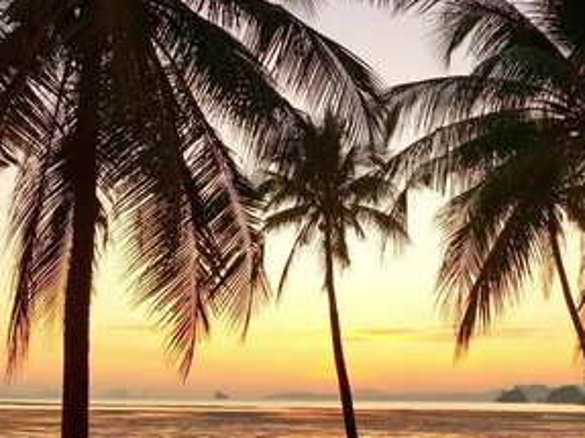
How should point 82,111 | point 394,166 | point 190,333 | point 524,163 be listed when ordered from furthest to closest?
point 394,166 > point 524,163 > point 190,333 > point 82,111

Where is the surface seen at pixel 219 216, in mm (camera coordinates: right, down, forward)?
(-867, -29, 11907)

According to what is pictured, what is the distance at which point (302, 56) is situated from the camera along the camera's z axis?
11.0 metres

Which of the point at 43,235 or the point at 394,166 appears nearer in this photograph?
the point at 43,235

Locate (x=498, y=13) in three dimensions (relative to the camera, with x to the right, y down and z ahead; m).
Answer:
(3.47, -3.48, 16.14)

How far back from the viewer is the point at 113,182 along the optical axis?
1152 cm

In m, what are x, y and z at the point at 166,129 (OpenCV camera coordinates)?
(-1.18, -0.85, 9.39)

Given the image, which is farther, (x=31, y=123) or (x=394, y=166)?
(x=394, y=166)

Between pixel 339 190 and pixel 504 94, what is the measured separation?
38.4ft

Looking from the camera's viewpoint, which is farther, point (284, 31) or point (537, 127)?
point (537, 127)

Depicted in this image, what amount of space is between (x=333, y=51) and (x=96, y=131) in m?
2.78

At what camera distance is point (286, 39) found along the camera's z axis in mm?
10929

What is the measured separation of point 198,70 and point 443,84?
19.0 ft

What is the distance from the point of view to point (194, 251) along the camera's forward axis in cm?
1212

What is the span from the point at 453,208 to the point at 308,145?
5.93 metres

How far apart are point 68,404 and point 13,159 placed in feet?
10.3

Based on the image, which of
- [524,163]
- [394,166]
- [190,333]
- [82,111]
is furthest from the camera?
[394,166]

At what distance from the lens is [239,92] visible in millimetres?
10948

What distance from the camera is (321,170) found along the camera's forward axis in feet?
38.0

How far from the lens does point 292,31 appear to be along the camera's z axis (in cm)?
1081

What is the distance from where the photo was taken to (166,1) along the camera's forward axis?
10.5 m

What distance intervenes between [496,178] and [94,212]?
21.3 feet

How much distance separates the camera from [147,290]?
11548mm
